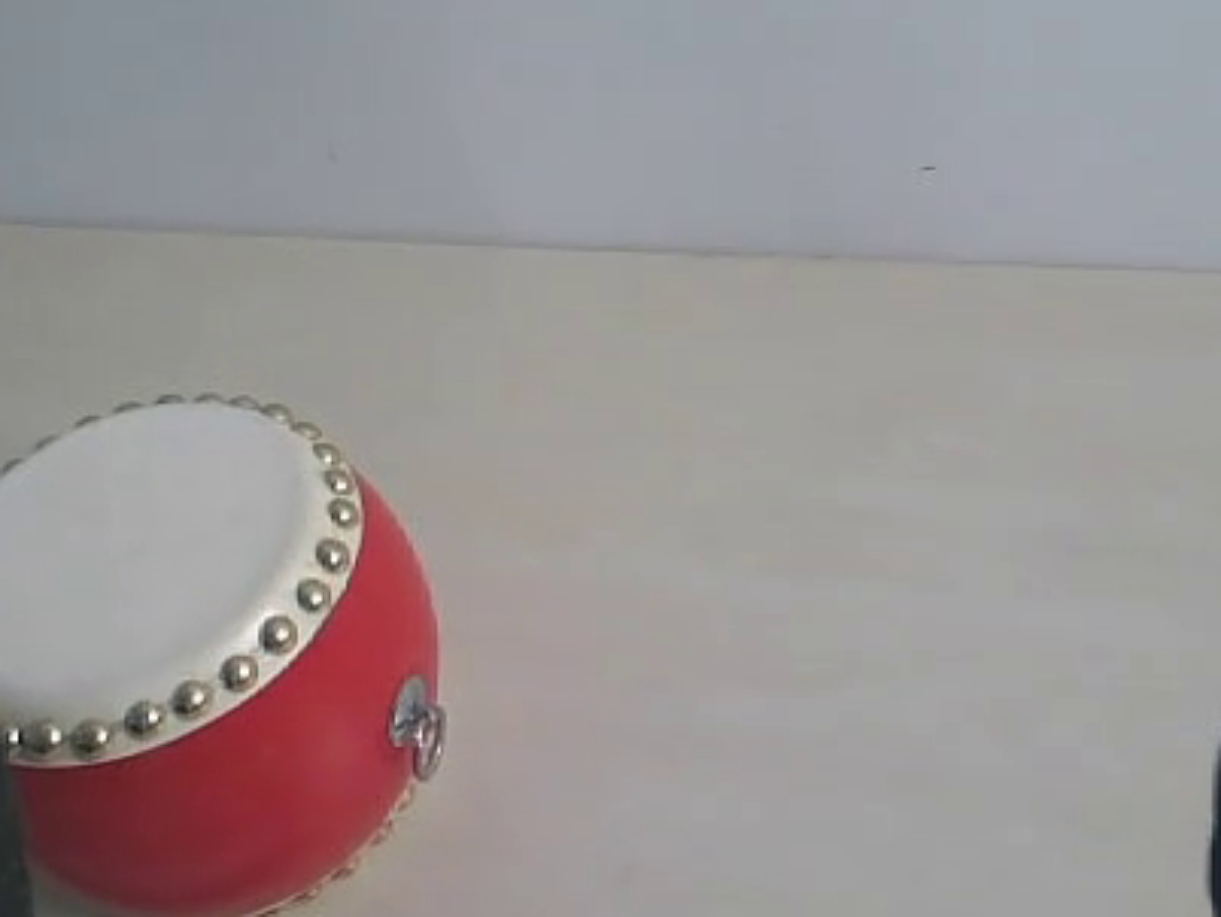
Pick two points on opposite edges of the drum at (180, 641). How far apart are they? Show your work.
Real size ≈ 14.8 cm
Edge pixels: (39, 447), (346, 870)
Apparent size = √((346 − 39)² + (870 − 447)²) = 523 px
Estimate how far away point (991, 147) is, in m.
0.558
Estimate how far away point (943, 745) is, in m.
0.438
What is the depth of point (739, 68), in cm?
56.1
